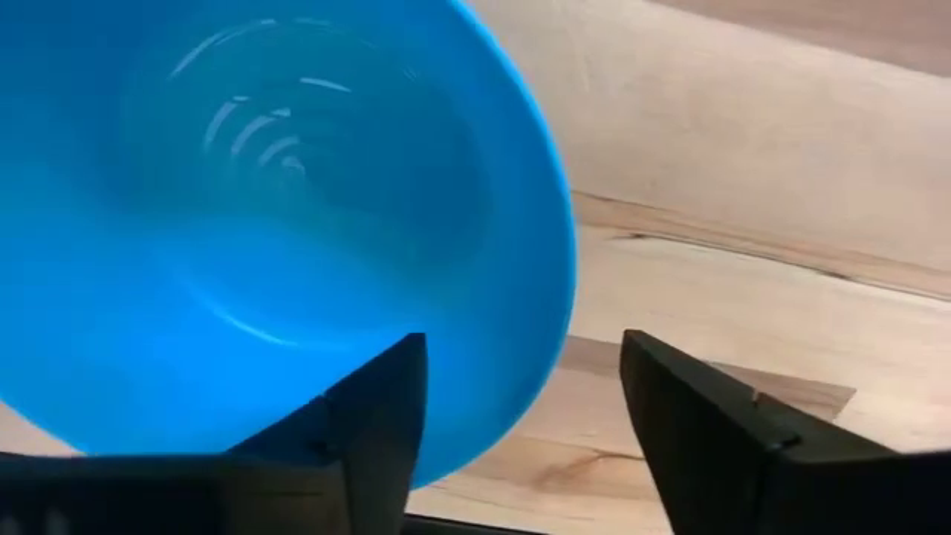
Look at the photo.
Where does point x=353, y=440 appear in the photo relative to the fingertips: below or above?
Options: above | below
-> below
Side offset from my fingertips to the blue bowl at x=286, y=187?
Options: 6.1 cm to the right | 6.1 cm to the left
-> 6.1 cm to the left
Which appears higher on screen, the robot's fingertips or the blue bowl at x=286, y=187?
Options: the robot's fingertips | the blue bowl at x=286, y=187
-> the blue bowl at x=286, y=187
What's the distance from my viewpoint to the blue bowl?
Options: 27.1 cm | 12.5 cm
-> 12.5 cm
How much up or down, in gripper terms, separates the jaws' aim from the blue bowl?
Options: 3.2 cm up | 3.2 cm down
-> 3.2 cm up
